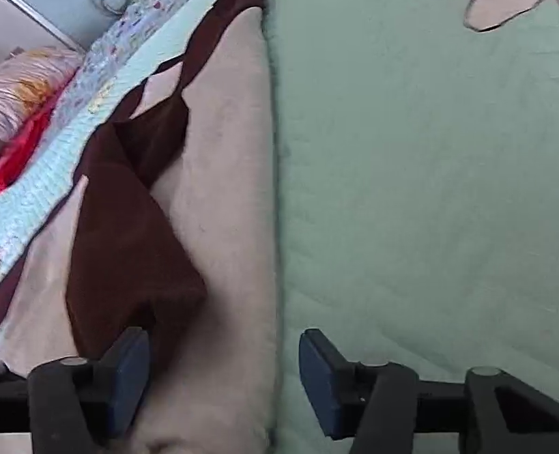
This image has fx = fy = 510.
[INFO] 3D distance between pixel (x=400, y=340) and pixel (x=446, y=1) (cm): 19.5
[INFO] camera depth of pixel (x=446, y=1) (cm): 25.7
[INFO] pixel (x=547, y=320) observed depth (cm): 13.1
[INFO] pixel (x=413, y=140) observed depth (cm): 21.8
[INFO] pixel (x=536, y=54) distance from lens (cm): 18.8
